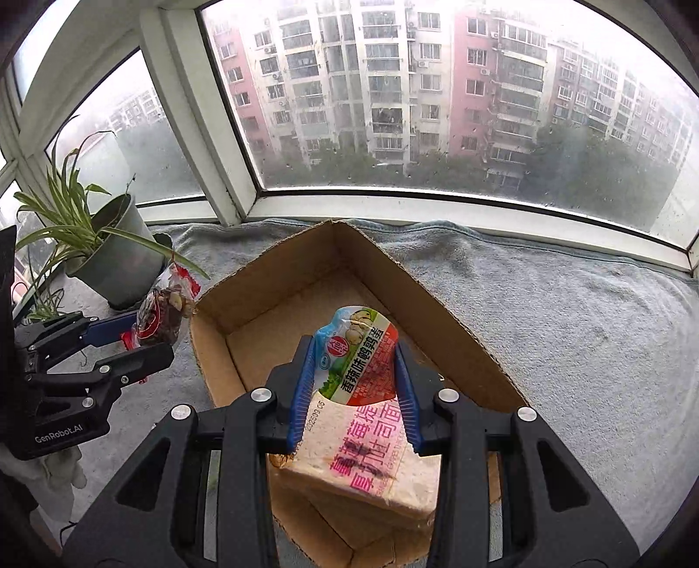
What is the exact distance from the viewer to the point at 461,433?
57 millimetres

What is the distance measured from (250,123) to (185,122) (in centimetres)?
8.5

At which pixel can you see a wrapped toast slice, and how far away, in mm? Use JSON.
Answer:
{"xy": [371, 455], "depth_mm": 135}

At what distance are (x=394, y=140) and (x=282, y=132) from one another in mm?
133

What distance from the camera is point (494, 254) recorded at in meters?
0.280

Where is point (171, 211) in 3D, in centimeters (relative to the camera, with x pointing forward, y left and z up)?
(39.7, 32.5, 11.6)

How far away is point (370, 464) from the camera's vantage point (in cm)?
13.0

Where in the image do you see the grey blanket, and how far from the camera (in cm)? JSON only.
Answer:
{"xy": [568, 332], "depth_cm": 21.1}

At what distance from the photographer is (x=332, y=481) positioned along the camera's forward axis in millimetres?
122

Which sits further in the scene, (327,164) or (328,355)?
(327,164)

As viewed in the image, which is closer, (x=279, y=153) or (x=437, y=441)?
(x=437, y=441)

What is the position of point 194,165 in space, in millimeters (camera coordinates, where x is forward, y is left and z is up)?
(261, 185, 131)

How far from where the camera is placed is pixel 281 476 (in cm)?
12.7

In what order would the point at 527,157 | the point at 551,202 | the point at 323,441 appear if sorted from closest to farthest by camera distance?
1. the point at 323,441
2. the point at 527,157
3. the point at 551,202

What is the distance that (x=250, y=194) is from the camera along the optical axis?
0.350m

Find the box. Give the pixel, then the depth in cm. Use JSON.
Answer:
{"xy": [280, 306], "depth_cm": 26.9}

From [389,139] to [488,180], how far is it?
0.130 metres

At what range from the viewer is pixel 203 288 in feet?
0.992

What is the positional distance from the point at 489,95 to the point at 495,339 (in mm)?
243

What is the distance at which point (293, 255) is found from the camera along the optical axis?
0.825 feet
